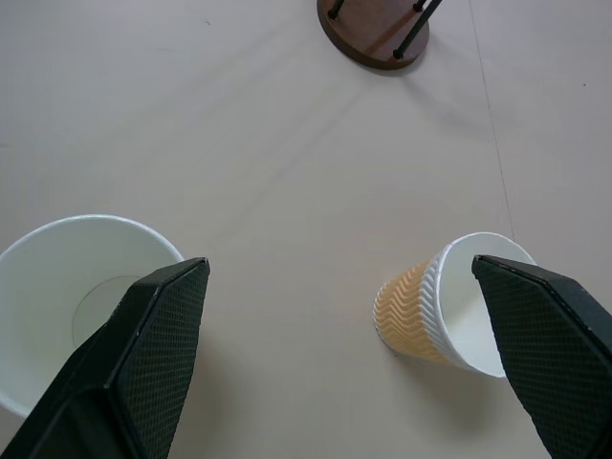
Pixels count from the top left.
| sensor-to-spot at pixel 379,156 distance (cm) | 30.2 |
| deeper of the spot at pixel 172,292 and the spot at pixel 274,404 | spot at pixel 274,404 |
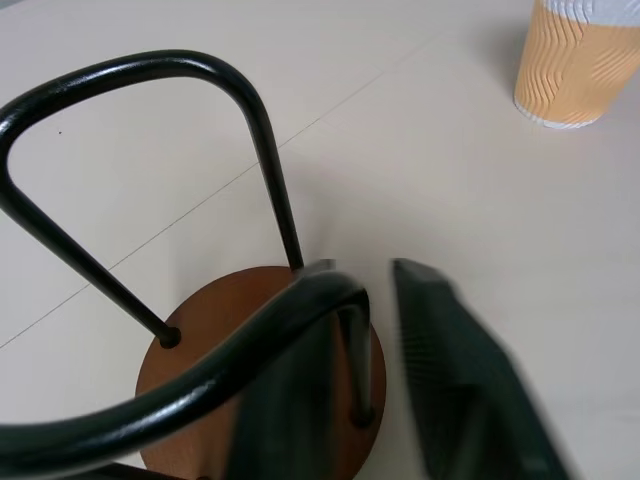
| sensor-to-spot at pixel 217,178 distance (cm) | 25.8 |
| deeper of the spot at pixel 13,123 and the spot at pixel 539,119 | spot at pixel 539,119 |
